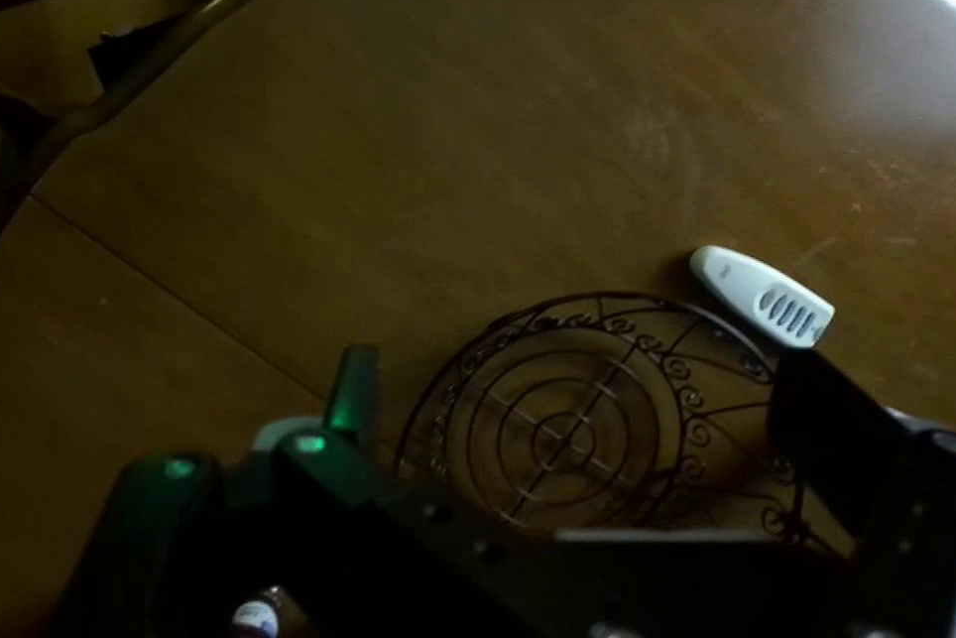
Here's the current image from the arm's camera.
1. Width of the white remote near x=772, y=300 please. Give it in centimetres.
4.5 centimetres.
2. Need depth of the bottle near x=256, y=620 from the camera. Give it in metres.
0.552 metres.
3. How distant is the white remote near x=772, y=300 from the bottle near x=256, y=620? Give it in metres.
0.479 metres.
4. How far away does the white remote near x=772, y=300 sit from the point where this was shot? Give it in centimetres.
59.5 centimetres.
